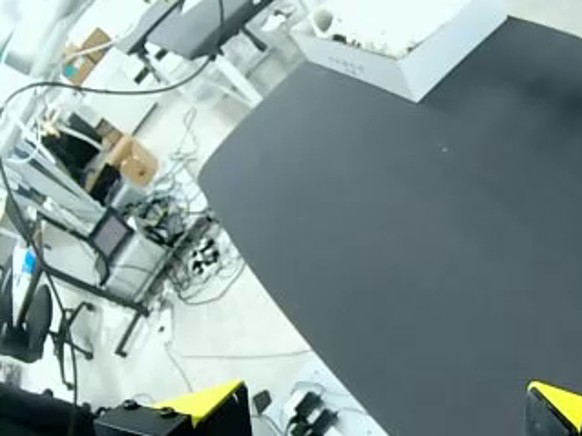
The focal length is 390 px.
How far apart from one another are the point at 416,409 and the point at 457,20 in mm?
616

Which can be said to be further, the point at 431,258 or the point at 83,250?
the point at 83,250

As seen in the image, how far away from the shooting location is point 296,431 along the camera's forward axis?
111.5 centimetres

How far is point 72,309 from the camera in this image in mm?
2732

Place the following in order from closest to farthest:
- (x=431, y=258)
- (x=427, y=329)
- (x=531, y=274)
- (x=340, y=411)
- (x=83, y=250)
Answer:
(x=531, y=274) → (x=427, y=329) → (x=431, y=258) → (x=340, y=411) → (x=83, y=250)

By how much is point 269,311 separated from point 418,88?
1.22 meters

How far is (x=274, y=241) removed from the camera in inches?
26.39

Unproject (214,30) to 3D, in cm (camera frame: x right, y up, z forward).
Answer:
(-37.4, 80.9, 153.0)

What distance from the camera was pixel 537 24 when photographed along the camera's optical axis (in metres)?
0.57

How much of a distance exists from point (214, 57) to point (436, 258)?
58.78 inches

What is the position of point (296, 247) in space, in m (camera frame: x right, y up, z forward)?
(0.009, -0.047, 0.633)

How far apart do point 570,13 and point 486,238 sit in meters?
1.93

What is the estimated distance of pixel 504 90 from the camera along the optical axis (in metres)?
0.54

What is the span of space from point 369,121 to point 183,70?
3437 millimetres

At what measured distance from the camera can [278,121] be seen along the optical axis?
2.751 feet

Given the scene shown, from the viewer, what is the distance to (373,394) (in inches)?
17.59

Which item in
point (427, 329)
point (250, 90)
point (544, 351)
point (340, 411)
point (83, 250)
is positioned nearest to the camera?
point (544, 351)

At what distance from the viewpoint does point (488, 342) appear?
1.283 feet

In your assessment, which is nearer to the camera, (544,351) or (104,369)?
(544,351)

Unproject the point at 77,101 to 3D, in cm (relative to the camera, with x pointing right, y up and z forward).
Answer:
(-256.5, 136.4, 387.7)

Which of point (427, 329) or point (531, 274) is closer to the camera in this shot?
point (531, 274)

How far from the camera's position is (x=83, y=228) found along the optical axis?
6.754ft

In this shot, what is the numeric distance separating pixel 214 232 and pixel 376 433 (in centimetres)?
136.9
